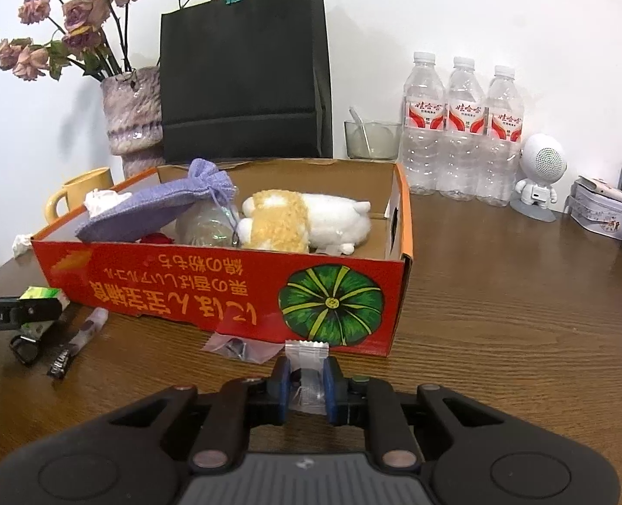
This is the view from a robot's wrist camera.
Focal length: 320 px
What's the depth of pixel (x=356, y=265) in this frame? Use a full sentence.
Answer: Pixel (x=356, y=265) sits 16.0 cm from the camera.
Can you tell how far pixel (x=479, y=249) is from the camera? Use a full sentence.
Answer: In this image, the depth of pixel (x=479, y=249) is roughly 31.8 cm.
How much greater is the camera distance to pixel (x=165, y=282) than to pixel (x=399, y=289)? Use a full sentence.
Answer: The extra depth of pixel (x=165, y=282) over pixel (x=399, y=289) is 3.5 cm.
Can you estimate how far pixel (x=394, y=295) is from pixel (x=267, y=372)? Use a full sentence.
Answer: The distance separating pixel (x=267, y=372) and pixel (x=394, y=295) is roughly 8.8 cm.
